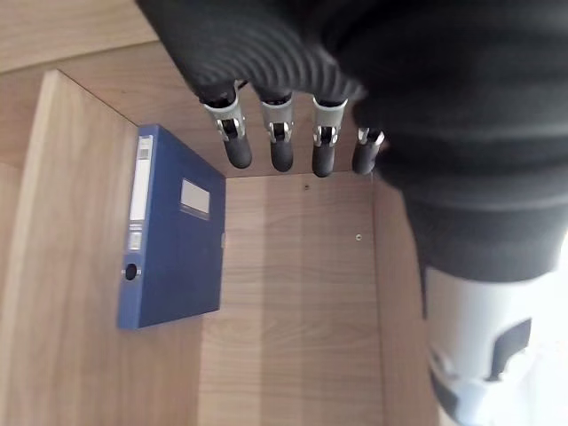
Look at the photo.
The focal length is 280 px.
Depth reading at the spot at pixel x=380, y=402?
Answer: about 16.0 in
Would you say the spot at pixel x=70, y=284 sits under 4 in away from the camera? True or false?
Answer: false
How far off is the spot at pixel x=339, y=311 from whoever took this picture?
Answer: about 17.8 in
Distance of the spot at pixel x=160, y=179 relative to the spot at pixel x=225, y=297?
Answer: about 9.5 in
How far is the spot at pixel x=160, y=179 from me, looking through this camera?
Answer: about 12.8 in
